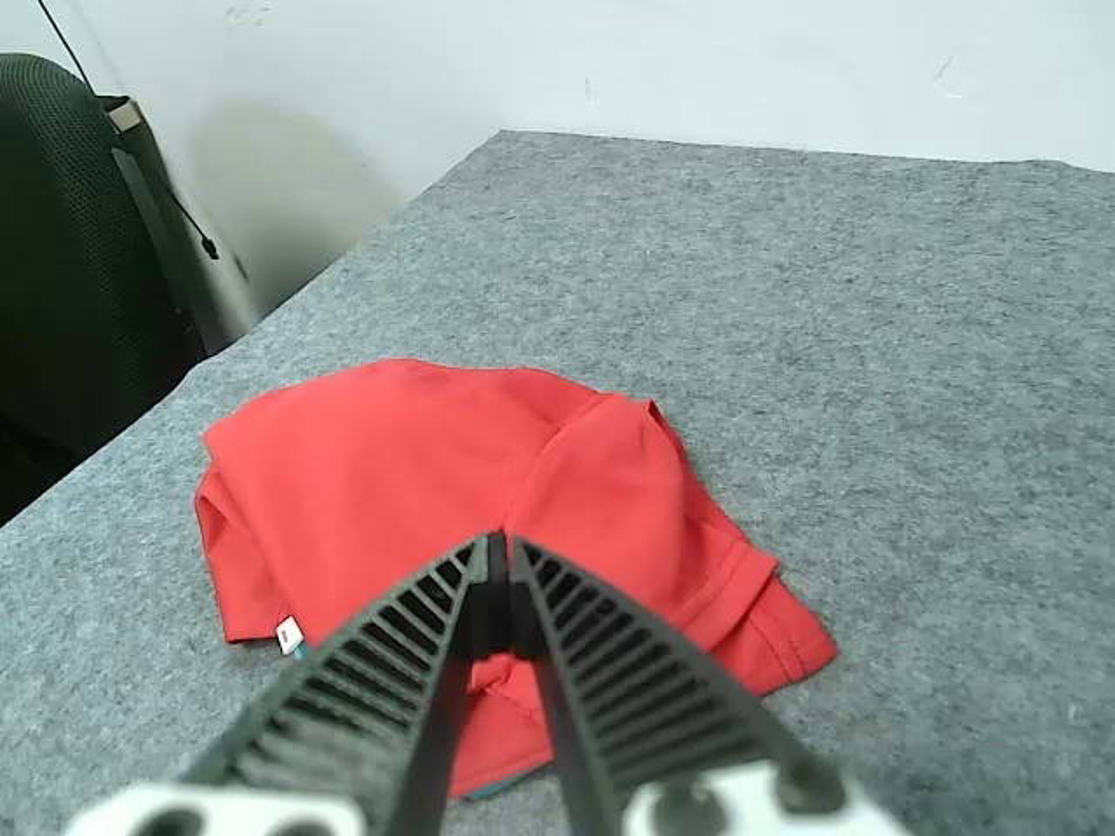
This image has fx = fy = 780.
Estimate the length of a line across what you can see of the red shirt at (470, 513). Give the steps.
Actual size ≈ 23.0 cm
Endpoints: (201, 487), (748, 541)
Size in pixels = sqrt((748 - 201)^2 + (541 - 487)^2) = 550 px
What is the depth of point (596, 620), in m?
0.106
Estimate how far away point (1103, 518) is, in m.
0.272
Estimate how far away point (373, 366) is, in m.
0.350
